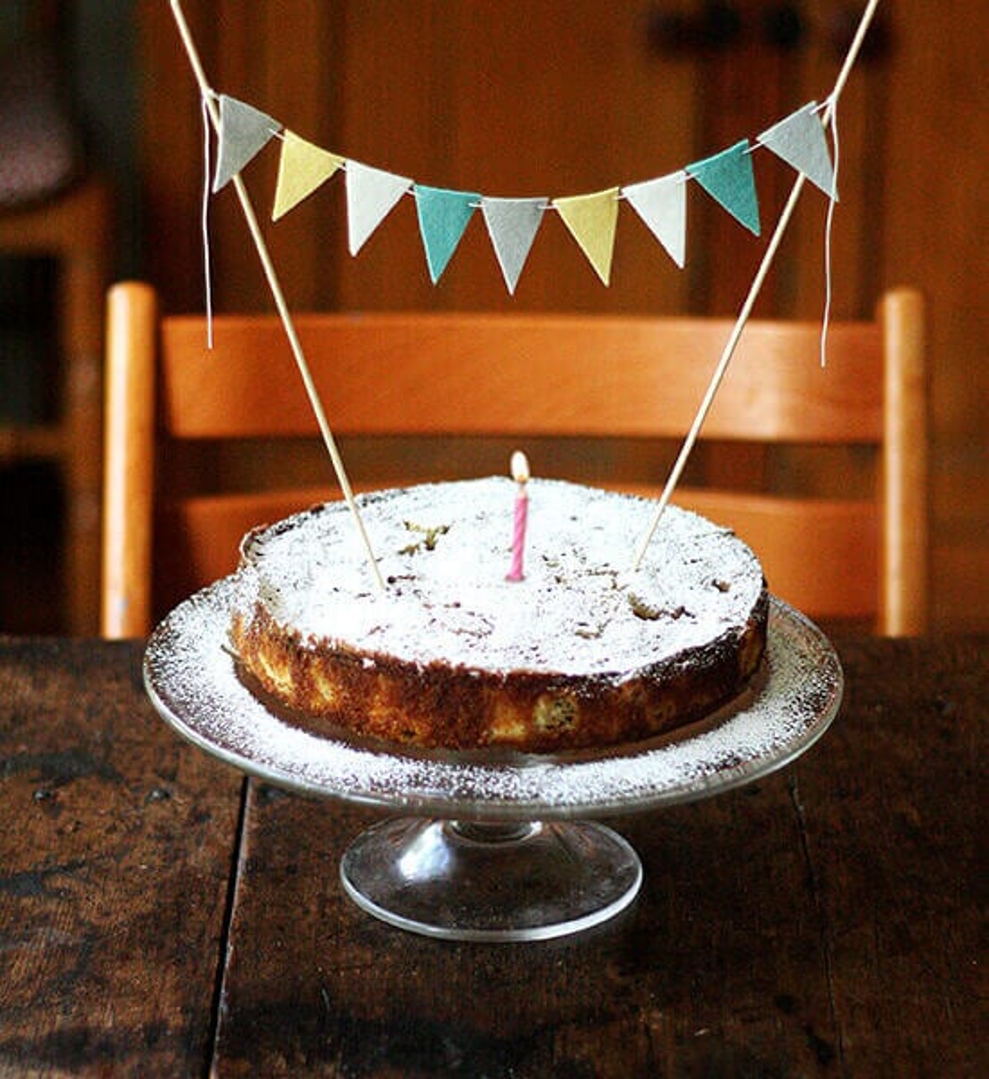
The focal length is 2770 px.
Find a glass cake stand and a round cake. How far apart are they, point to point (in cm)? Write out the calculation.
Glass cake stand: pixel (479, 797), depth: about 108.4 cm
Round cake: pixel (493, 621), depth: about 116.3 cm
Offset in the image plane: about 6.7 cm
Depth offset = 116.3 - 108.4 = 7.9 cm
Straight-line distance = sqrt(offset in the image plane^2 + depth offset^2) = sqrt(6.7^2 + 7.9^2) = 10.4 cm
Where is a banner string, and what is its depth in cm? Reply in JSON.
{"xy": [205, 218], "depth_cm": 114.3}
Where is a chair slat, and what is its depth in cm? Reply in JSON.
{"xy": [524, 380], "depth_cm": 160.1}
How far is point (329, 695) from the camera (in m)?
1.150
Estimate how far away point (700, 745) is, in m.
1.134
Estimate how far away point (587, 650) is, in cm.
114.2
